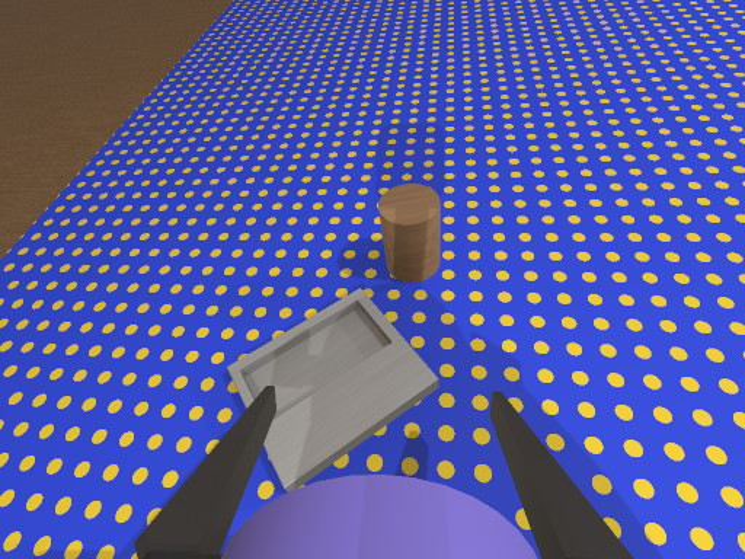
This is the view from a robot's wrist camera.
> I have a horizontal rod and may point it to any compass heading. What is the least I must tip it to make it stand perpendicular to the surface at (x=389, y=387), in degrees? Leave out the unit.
90
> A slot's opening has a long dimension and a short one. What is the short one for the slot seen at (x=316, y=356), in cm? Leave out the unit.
3.7
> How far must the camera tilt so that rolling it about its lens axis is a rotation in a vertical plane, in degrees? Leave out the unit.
50
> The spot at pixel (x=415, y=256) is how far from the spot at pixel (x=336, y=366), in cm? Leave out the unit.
7.9
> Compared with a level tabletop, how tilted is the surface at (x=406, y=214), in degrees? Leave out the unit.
0
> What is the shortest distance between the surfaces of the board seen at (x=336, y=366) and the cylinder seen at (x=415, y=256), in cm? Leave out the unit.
2.6
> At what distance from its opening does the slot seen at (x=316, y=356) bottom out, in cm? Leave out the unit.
0.8
